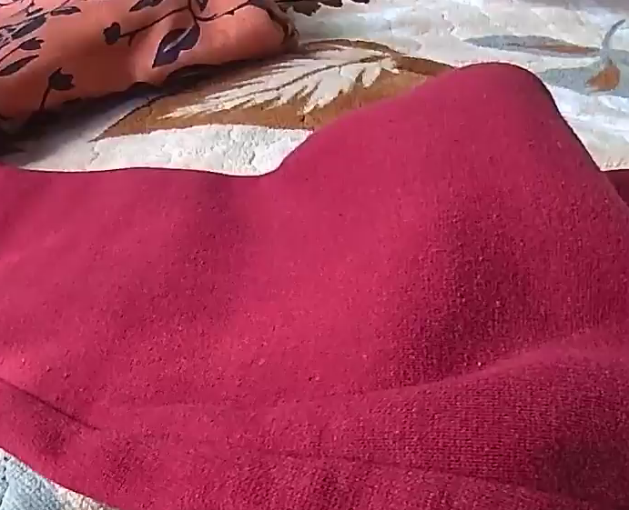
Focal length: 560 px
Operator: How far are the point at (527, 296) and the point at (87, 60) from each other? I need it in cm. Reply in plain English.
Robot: That's roughly 24.2 cm.
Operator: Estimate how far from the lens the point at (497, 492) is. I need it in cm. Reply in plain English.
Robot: 7.7 cm, roughly.
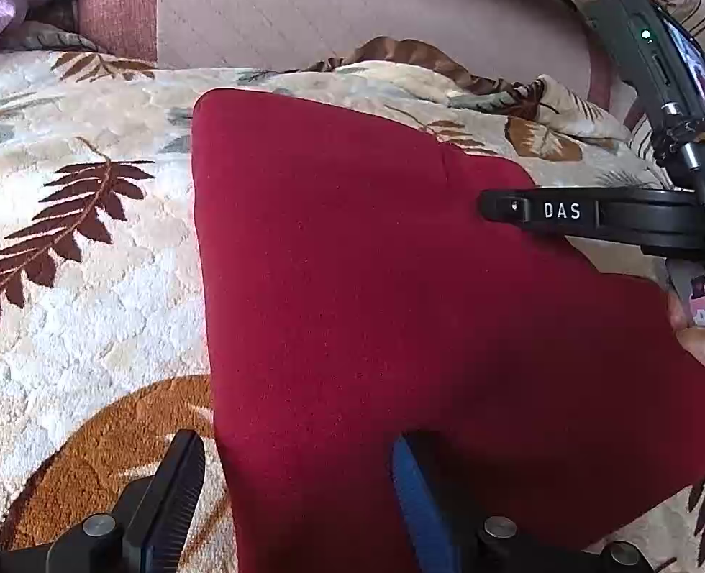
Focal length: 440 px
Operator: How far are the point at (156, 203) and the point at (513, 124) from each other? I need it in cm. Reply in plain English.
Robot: That's roughly 42.1 cm.
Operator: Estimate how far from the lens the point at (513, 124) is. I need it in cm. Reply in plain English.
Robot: 48.0 cm, roughly.
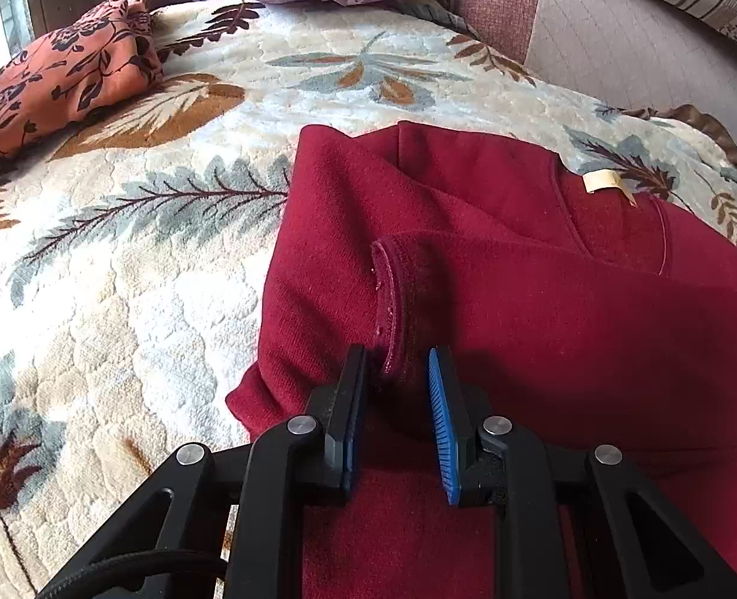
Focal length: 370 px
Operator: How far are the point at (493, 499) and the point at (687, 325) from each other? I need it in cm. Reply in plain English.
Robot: That's roughly 17.7 cm.
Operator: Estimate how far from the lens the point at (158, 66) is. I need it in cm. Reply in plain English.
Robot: 24.1 cm, roughly.
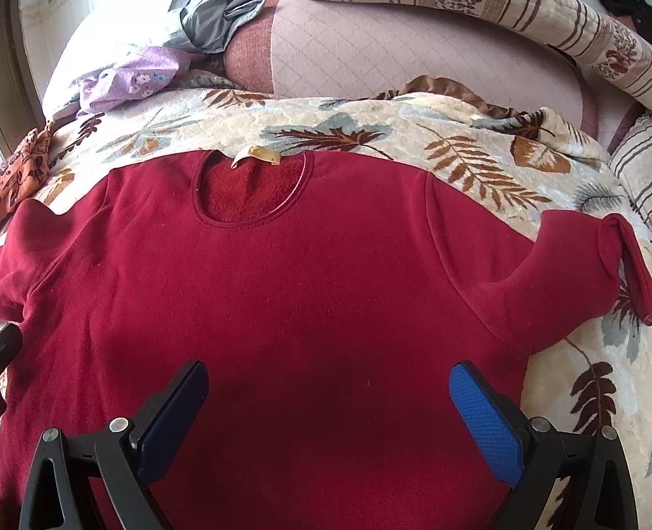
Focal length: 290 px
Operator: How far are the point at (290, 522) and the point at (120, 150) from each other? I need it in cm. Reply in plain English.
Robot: That's roughly 45.2 cm.
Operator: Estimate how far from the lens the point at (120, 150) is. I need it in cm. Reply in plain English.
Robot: 30.8 cm, roughly.
